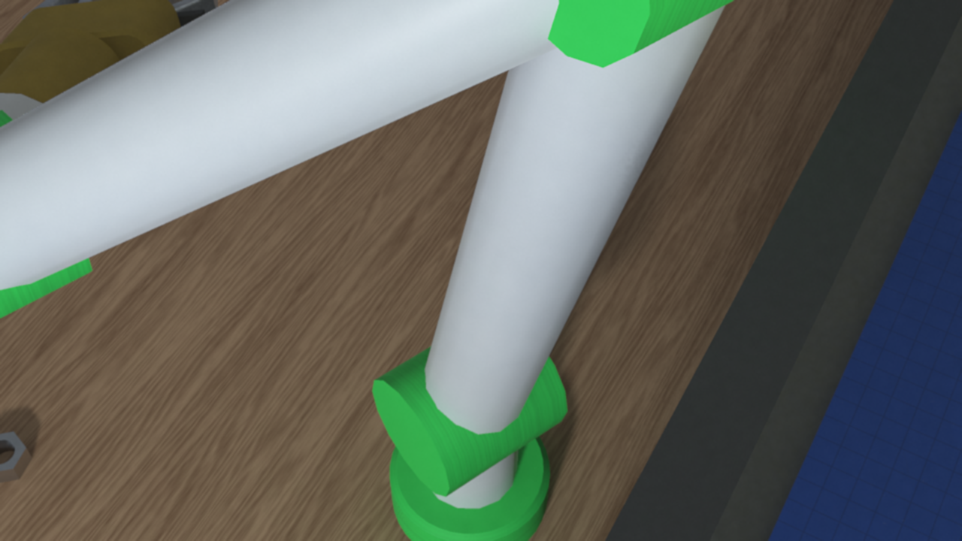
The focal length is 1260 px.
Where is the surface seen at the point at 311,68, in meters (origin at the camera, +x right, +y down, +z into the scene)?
(-0.048, -0.057, 0.355)

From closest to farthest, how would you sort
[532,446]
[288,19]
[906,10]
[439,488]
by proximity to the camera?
[288,19] < [906,10] < [439,488] < [532,446]

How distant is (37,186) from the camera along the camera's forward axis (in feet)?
1.35

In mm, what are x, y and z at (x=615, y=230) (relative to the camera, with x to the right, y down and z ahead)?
(93, -28, 875)

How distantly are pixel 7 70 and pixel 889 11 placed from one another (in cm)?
36.9

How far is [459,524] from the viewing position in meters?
0.70

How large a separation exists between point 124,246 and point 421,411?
0.33m

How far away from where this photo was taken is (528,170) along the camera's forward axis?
41.6 centimetres

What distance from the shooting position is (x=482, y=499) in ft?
2.30

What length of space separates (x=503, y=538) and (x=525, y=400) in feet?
0.40

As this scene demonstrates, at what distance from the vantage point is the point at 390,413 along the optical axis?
2.170 ft

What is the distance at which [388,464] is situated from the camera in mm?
763

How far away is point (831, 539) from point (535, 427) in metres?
0.93

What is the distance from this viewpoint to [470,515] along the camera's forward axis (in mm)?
704

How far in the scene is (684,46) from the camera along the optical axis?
0.35 meters

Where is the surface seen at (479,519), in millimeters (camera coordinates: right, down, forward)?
(-1, 139, 703)

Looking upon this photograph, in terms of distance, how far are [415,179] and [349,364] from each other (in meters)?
0.16

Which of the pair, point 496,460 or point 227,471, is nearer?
point 496,460

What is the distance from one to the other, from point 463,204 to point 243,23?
1.727 ft

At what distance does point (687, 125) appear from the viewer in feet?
3.07

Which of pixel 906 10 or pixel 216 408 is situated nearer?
pixel 906 10

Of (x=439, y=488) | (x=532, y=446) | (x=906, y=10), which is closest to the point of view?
(x=906, y=10)
